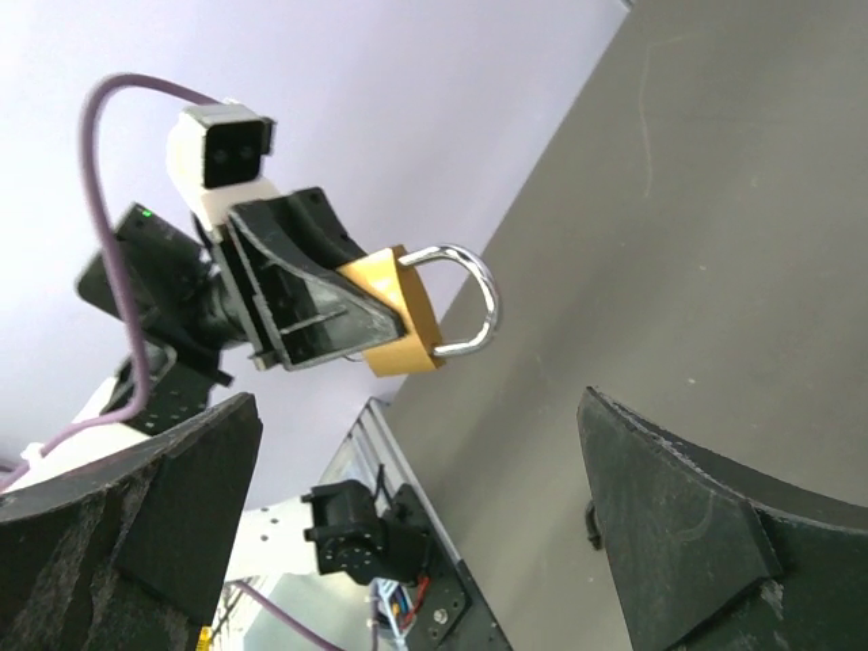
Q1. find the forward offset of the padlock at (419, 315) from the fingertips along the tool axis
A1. about 0.099 m

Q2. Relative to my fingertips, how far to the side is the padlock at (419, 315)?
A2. left 0.003 m

